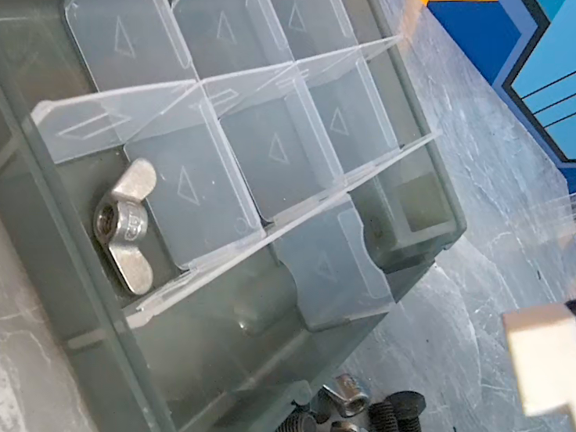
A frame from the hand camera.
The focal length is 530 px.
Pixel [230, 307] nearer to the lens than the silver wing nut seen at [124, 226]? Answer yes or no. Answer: no
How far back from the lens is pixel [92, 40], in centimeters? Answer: 23.2 cm
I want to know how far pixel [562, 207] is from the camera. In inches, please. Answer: 32.9 in
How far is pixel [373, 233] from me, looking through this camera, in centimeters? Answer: 39.9 cm
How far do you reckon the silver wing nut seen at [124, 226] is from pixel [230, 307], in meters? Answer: 0.082 m
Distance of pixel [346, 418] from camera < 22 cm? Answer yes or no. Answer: no
